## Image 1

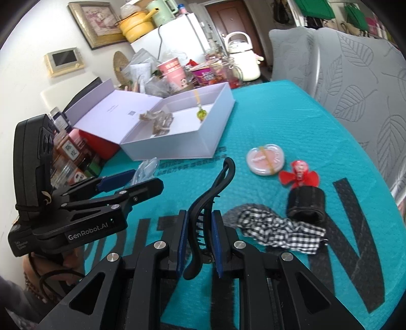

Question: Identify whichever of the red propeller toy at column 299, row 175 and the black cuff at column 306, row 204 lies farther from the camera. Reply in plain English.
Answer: Given the red propeller toy at column 299, row 175 and the black cuff at column 306, row 204, the farther one from the lens is the red propeller toy.

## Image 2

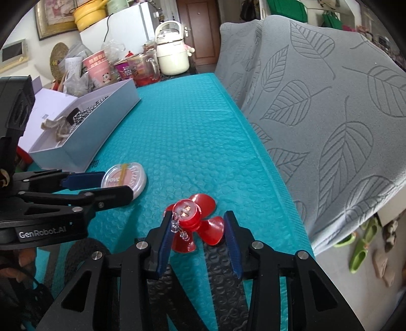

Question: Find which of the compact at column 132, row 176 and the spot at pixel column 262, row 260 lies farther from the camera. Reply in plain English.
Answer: Measured from the camera, the farther of the compact at column 132, row 176 and the spot at pixel column 262, row 260 is the compact at column 132, row 176.

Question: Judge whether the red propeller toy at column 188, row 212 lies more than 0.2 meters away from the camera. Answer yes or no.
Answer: No.

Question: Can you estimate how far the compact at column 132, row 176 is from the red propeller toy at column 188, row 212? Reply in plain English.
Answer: A straight line from the red propeller toy at column 188, row 212 to the compact at column 132, row 176 would be 0.084 meters long.

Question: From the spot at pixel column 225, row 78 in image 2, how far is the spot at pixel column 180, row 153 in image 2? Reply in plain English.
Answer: Going straight from the spot at pixel column 225, row 78 in image 2 to the spot at pixel column 180, row 153 in image 2 covers 0.608 meters.

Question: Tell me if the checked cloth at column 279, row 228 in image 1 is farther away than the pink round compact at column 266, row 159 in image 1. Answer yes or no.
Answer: No.

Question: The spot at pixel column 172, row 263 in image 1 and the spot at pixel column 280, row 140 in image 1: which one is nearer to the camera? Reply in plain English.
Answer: Of the two, the spot at pixel column 172, row 263 in image 1 and the spot at pixel column 280, row 140 in image 1, the one nearest the camera is the spot at pixel column 172, row 263 in image 1.

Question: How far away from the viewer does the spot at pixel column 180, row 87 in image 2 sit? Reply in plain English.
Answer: Looking through the camera, the spot at pixel column 180, row 87 in image 2 is about 0.303 meters away.

